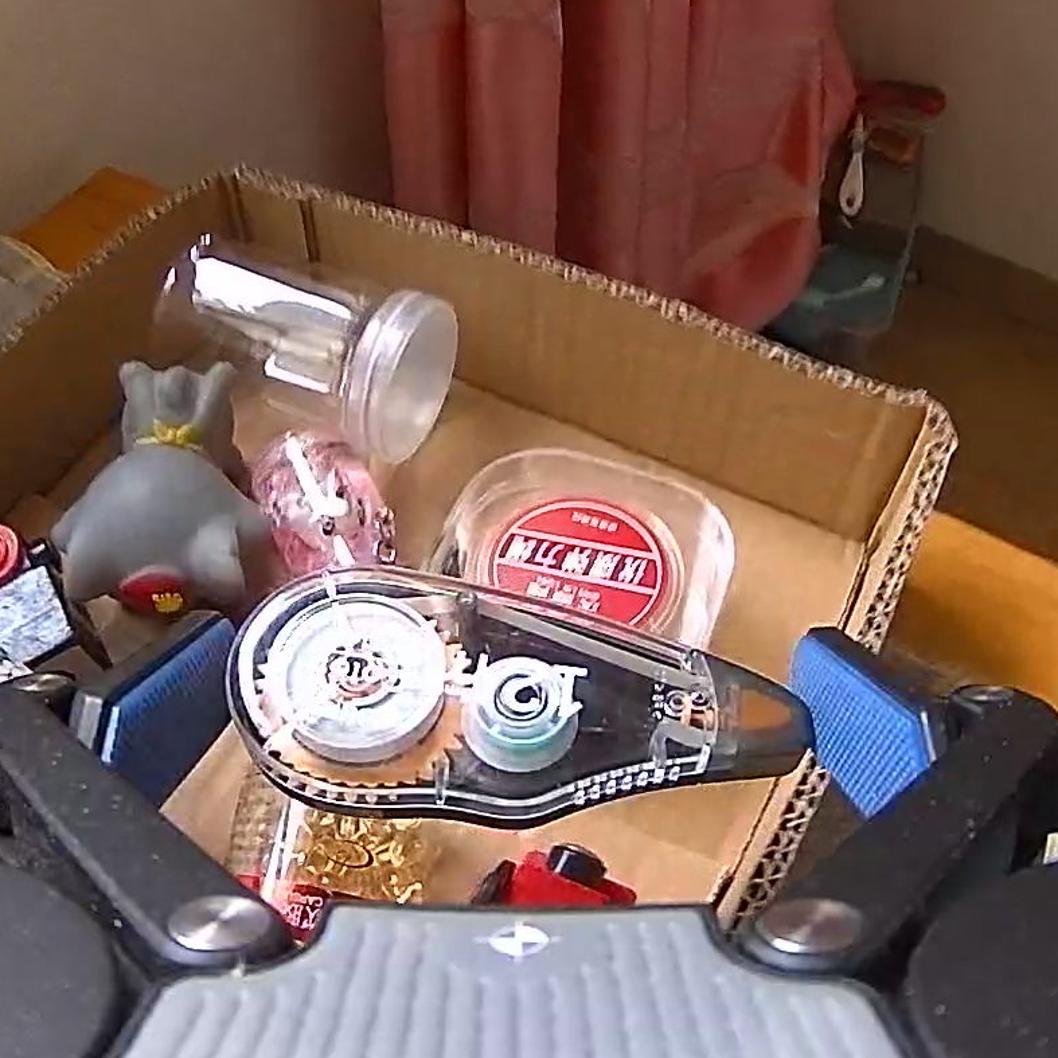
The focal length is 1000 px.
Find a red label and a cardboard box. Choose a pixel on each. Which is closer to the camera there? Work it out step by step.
Red label: pixel (585, 557), depth ≈ 24.4 cm
Cardboard box: pixel (823, 465), depth ≈ 28.4 cm
Compare the depths: 24.4 < 28.4
Answer: red label
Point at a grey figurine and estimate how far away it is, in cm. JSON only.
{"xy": [166, 533], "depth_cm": 25.0}
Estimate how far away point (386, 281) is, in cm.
32.3
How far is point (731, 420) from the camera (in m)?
0.29
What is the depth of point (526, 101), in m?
0.59
